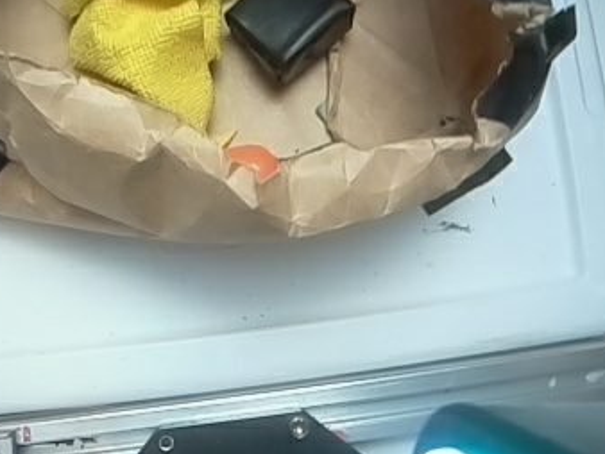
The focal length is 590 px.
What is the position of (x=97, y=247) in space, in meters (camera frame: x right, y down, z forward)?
(-0.095, 0.009, 0.267)

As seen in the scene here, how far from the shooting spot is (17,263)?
258 mm

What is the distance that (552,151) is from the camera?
318 mm

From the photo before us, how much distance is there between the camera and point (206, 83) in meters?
0.26

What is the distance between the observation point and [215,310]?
0.28 m

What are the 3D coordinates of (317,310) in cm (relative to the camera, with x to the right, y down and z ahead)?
(0.8, 3.9, 28.5)

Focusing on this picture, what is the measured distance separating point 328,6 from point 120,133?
5.29 inches

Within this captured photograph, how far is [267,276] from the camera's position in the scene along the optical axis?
0.28 metres

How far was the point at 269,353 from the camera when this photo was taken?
27.8 cm

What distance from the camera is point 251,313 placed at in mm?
279

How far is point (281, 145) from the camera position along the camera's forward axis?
0.28 m

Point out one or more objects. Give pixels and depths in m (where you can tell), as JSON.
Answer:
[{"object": "yellow cloth", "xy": [149, 16]}, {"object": "wallet", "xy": [289, 16], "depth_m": 0.266}, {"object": "paper nest", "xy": [167, 183]}]
